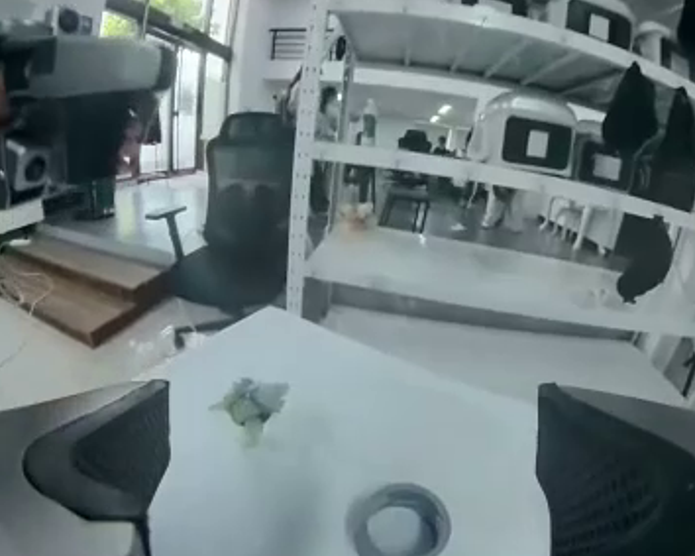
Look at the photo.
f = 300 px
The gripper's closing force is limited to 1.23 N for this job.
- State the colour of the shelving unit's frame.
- The shelving unit's frame is white.
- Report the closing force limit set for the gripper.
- The closing force limit is 1.23 N.
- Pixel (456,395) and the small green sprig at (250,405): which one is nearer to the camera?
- The small green sprig at (250,405).
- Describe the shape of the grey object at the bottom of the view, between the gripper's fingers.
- It is round, like a ring.
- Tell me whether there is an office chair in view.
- Yes, there is an office chair beside the shelving.
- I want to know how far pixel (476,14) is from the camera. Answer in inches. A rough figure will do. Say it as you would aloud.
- Twenty-two inches.
